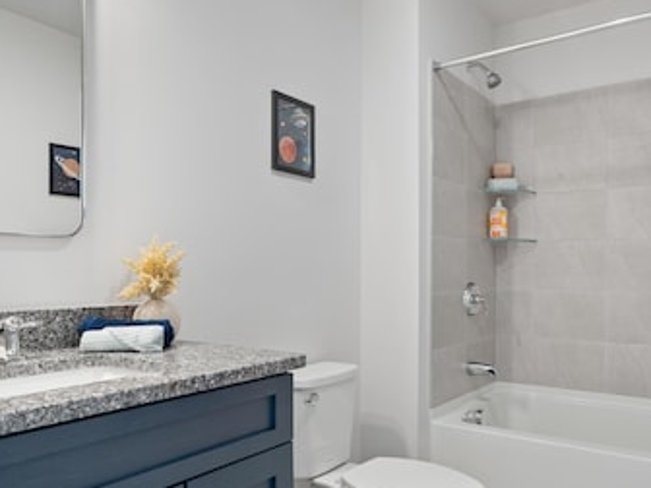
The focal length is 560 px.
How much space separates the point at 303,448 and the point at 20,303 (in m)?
1.00

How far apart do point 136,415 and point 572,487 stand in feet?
6.10

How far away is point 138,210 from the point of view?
5.53 ft

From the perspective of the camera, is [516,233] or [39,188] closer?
[39,188]

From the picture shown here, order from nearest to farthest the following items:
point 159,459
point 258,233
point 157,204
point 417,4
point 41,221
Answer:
point 159,459 → point 41,221 → point 157,204 → point 258,233 → point 417,4

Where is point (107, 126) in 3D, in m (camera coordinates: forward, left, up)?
(1.63, 0.60, 0.32)

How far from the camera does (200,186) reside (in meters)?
1.88

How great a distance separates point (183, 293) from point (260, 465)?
0.77 m

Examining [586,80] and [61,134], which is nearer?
[61,134]

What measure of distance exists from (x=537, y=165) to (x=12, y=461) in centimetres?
288

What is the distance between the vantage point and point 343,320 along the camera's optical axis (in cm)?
250

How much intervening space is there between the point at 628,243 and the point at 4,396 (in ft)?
8.95

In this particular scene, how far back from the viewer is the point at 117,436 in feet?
3.02

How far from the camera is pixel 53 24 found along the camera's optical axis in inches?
60.3

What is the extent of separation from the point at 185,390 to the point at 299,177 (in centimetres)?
139

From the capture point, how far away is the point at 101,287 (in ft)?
5.18

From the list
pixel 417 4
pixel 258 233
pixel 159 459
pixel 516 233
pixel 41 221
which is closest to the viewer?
pixel 159 459

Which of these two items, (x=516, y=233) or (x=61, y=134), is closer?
(x=61, y=134)

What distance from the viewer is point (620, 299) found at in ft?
9.05

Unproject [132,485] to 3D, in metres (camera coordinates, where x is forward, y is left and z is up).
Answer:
(0.93, 0.32, -0.40)

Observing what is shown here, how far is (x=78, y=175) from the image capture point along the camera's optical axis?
1.55 metres

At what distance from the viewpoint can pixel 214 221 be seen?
6.31 feet

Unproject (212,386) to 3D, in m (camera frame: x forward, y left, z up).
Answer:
(1.07, 0.21, -0.27)
